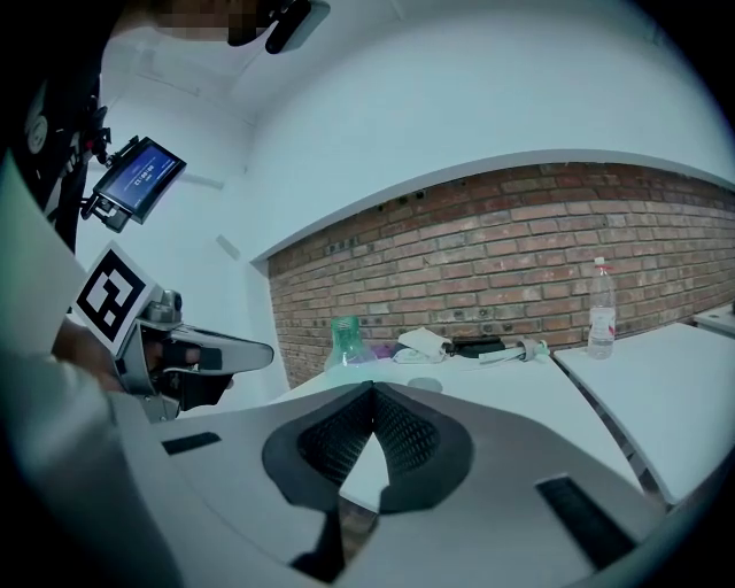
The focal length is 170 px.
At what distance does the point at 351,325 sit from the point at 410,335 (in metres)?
0.349

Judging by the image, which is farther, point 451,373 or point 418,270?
point 418,270

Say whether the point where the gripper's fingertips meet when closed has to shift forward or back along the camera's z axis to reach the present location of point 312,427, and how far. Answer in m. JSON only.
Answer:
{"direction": "back", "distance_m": 0.047}

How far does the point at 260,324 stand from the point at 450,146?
155.6 centimetres

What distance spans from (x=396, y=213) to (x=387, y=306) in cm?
42.4

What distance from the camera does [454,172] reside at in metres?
0.505

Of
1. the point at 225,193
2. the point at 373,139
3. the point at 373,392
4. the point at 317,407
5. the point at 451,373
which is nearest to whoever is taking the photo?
the point at 317,407

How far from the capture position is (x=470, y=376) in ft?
1.465

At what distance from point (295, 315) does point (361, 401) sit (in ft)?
3.835

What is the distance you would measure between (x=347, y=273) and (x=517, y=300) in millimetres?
759

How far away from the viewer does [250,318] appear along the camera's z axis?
3.792 ft

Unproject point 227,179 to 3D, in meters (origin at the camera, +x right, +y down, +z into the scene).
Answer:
(-1.241, -1.011, 1.075)

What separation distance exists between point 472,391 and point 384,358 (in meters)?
0.392

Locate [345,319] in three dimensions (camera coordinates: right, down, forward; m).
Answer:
(-0.057, 0.052, 0.374)

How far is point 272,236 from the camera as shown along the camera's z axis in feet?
3.222

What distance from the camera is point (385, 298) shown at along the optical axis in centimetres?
78.6

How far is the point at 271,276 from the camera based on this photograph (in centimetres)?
127.5

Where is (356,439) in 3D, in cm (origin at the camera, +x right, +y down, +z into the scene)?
(-0.9, 8.3, 8.4)

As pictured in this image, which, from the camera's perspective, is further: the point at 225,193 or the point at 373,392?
the point at 225,193

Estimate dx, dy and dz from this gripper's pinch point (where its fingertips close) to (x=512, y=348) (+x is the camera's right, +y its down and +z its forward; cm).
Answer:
(47.0, 11.8, 35.7)

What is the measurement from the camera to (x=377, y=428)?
9.5cm

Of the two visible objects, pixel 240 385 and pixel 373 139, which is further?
pixel 240 385

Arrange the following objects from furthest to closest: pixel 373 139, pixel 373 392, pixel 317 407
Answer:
1. pixel 373 139
2. pixel 373 392
3. pixel 317 407

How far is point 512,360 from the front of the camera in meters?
0.450

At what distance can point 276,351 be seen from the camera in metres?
1.279

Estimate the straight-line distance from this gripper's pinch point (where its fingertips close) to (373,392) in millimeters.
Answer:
13

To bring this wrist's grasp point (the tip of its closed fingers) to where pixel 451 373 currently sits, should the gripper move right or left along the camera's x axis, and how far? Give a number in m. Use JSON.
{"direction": "right", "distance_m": 0.258}
